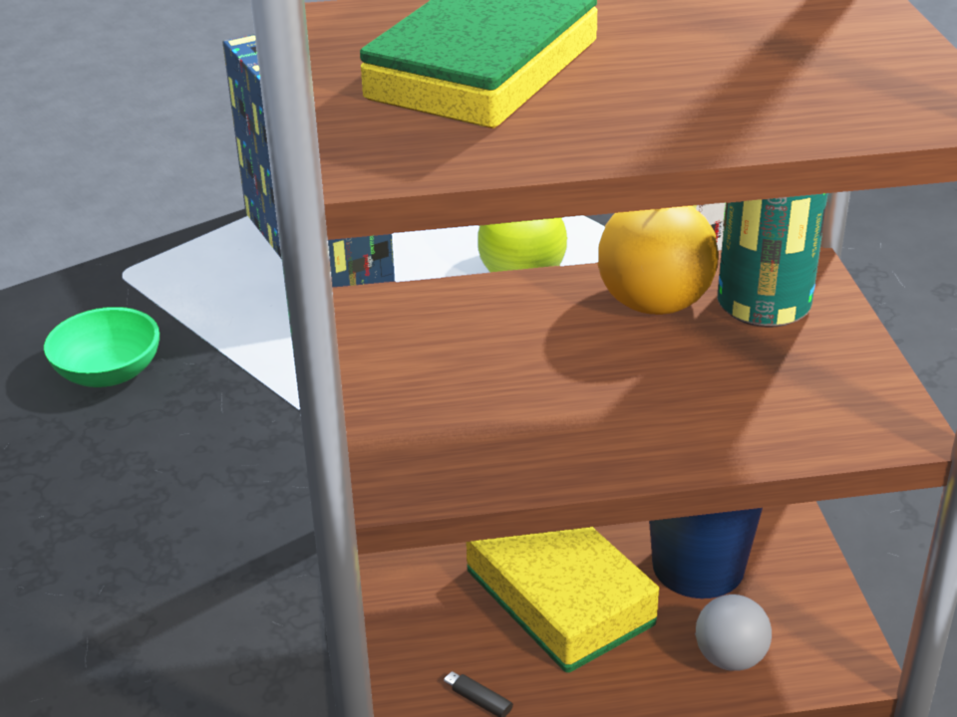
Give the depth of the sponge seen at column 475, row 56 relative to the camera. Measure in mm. 620 millimetres
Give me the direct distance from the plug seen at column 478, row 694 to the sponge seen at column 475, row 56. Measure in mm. 368 millimetres
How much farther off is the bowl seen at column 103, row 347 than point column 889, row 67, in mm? 456 millimetres
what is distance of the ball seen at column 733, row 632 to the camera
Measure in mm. 797 millimetres
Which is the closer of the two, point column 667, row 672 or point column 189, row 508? Point column 667, row 672
